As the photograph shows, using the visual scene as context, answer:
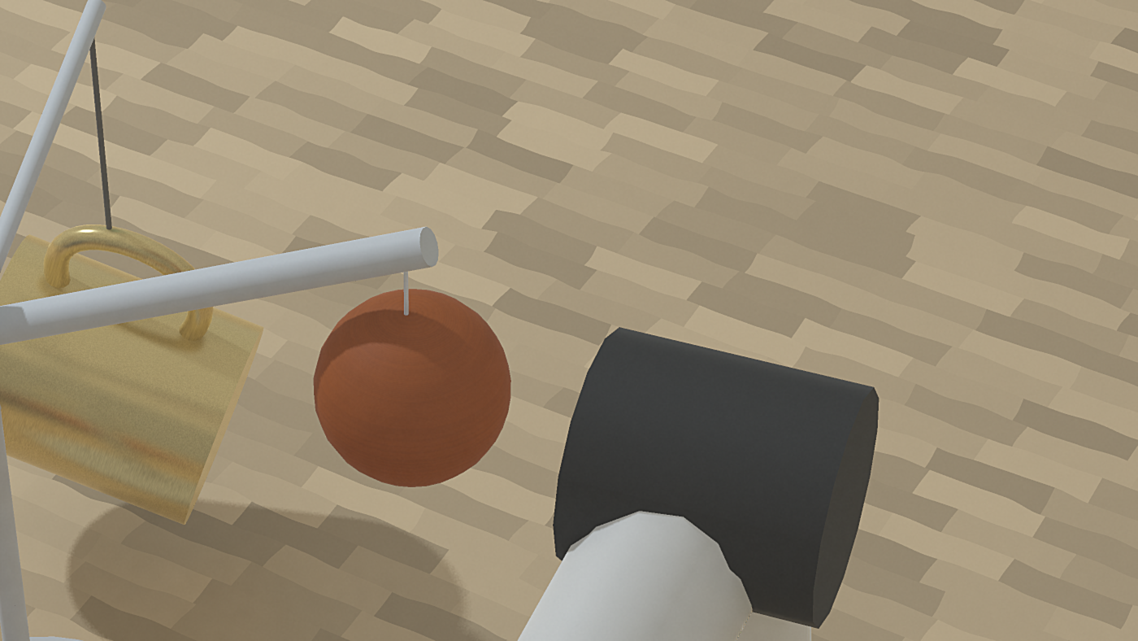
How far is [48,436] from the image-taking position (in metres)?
1.258

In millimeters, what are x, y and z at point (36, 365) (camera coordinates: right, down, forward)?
(-207, 18, 1248)

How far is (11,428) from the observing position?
126.0cm

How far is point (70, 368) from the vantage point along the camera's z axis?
1249 mm

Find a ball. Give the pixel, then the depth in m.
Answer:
(412, 388), 1.049 m

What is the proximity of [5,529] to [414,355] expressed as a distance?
0.667ft

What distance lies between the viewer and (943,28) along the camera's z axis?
164.3cm

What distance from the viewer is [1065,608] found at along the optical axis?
4.357ft

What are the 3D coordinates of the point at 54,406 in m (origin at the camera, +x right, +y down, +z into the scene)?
(-0.201, 0.033, 1.251)

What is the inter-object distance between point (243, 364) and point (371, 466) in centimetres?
20.8

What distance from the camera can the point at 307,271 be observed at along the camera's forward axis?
1.050 meters

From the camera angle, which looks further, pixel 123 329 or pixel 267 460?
pixel 267 460

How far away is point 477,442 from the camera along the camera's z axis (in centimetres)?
106.6

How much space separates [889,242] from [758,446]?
0.703 m

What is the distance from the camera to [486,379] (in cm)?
106.1

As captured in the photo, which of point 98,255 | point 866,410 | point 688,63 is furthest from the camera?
point 688,63

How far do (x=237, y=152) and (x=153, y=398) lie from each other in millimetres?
321

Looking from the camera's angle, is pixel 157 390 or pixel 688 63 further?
pixel 688 63
